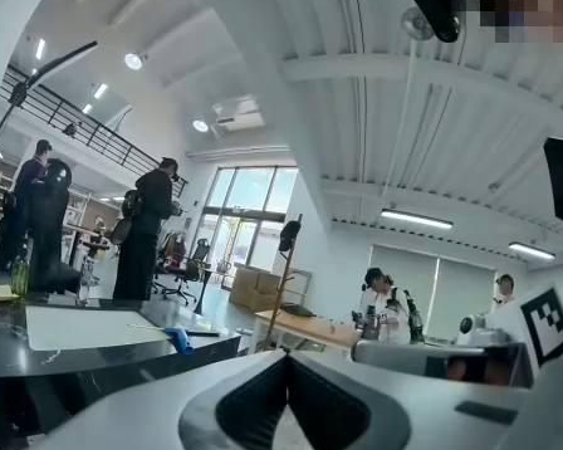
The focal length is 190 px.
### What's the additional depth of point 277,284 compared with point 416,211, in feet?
I'd say 2.7ft.

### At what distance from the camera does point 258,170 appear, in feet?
Close to 21.2ft.

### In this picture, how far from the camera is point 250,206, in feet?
I'd estimate 19.8ft.

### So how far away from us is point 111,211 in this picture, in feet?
17.8ft from the camera.

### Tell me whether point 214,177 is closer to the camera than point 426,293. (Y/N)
N

